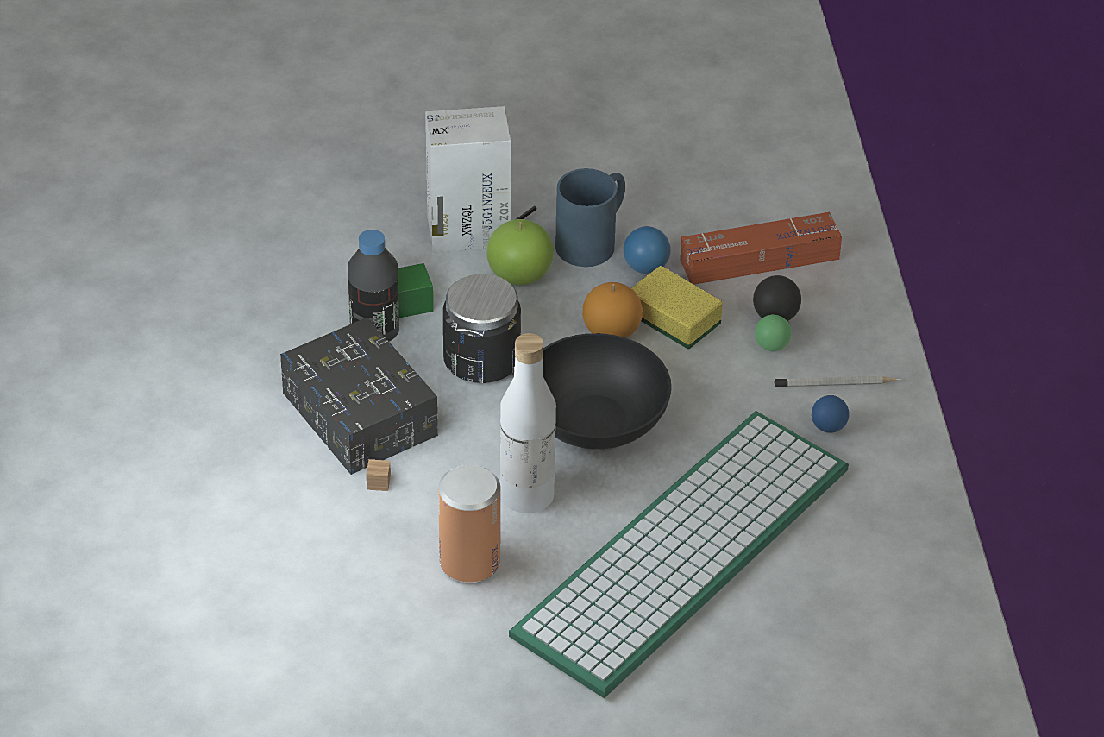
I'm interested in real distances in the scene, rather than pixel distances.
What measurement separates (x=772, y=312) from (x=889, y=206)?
50.09 inches

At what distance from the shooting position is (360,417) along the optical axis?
3321mm

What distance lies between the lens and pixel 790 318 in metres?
3.52

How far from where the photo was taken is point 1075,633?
4.09m

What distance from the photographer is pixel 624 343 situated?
3.44m

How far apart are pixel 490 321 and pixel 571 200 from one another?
28.5 cm

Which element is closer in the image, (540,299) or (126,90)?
(540,299)

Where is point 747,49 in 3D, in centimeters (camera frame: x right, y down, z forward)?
(25.5, -41.5, 390.8)

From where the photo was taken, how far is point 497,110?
3.55 metres

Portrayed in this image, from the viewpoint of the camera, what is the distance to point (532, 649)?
3159 millimetres

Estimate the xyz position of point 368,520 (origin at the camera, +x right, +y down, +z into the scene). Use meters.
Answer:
(-0.202, 0.167, 3.297)

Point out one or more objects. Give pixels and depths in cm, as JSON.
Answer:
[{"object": "keyboard", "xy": [677, 553], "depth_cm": 324.7}, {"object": "bottle", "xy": [528, 431], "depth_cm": 322.0}]

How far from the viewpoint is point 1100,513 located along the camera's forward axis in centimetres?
425.7

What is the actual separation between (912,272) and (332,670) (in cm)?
173.5

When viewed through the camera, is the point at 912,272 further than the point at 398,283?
Yes

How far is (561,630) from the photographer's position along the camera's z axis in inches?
124.65

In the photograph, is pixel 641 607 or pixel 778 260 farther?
pixel 778 260

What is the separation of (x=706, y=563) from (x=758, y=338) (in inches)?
13.81
